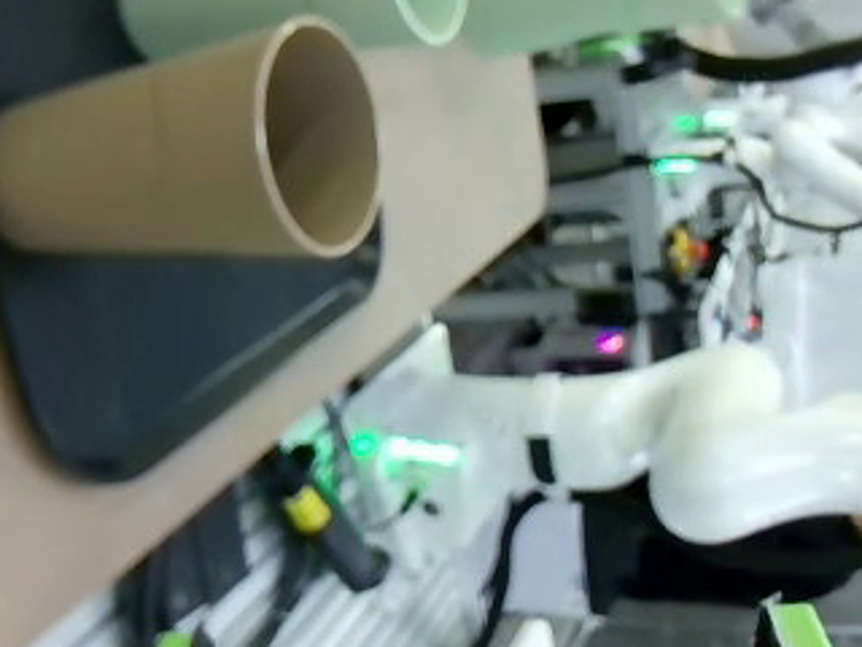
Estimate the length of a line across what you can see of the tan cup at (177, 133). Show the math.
Real size ≈ 7.1 cm
Endpoints: (177, 57), (177, 252)
Size in the image = 252 - 57 = 195 px
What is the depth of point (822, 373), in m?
2.34
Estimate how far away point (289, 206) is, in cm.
38.4
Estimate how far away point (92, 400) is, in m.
0.45
